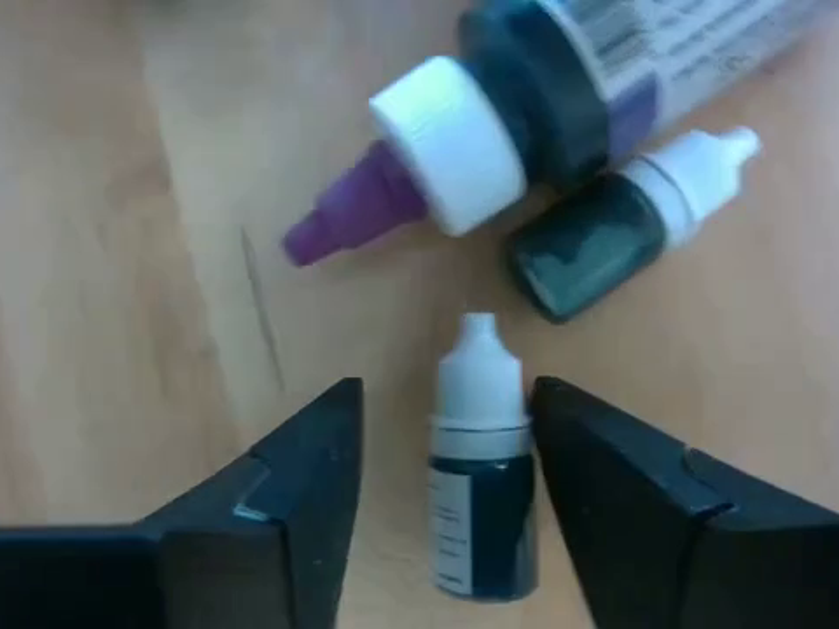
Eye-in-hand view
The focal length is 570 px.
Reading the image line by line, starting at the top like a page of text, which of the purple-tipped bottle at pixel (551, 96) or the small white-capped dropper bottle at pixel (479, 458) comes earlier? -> The purple-tipped bottle.
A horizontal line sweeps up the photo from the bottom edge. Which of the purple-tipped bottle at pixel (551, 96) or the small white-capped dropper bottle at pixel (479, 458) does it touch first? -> The small white-capped dropper bottle.
